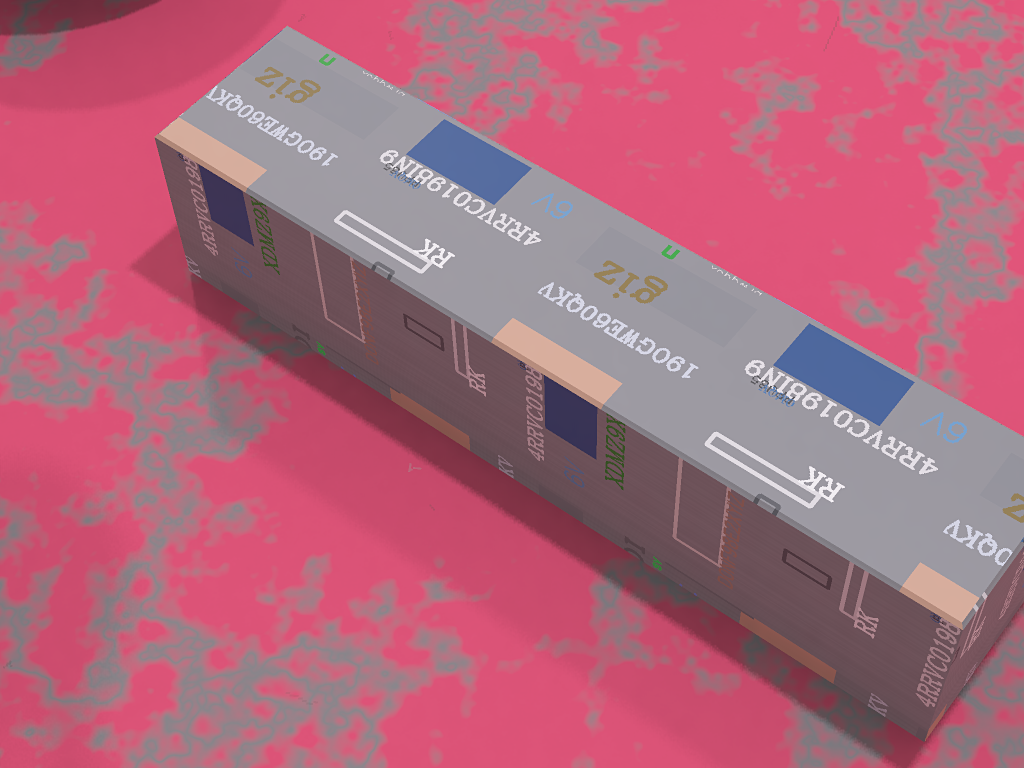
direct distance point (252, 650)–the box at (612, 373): 0.094 m
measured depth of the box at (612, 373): 0.365 m
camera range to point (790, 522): 0.345 m
